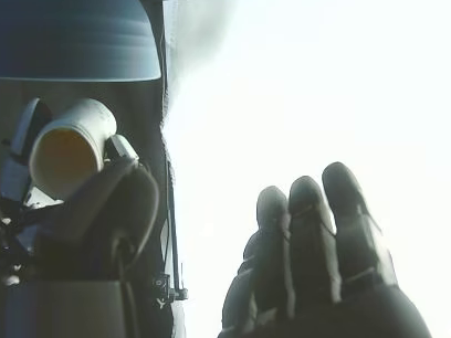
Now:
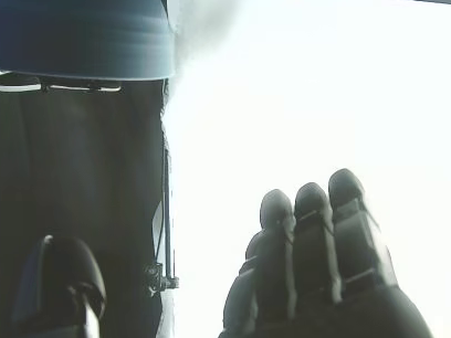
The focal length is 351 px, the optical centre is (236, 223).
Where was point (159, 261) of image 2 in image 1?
[167, 272]
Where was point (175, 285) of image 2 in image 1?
[183, 296]
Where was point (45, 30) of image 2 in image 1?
[26, 36]
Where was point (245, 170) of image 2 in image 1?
[247, 176]
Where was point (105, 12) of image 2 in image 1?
[85, 16]
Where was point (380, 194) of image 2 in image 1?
[383, 189]
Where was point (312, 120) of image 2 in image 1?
[309, 120]
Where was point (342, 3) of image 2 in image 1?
[330, 1]
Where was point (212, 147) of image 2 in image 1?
[213, 155]
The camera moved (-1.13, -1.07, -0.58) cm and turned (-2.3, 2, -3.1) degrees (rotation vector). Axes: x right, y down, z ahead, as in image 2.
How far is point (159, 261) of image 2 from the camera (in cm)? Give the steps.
Same point in image 1: (167, 272)
Lens distortion: small
Without the rotation = (167, 272) rotated by (2.3, -2, 3.1) degrees = (152, 254)
Disparity in x = 152 - 159 = -7 px, too small to triangulate
Depth by eye ~ 64.3 cm
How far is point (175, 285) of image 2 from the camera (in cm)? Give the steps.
Same point in image 1: (183, 296)
Lens distortion: small
Without the rotation = (183, 296) rotated by (2.3, -2, 3.1) degrees = (167, 279)
Disparity in x = 167 - 175 = -8 px, too small to triangulate
Depth by eye ~ 66.9 cm
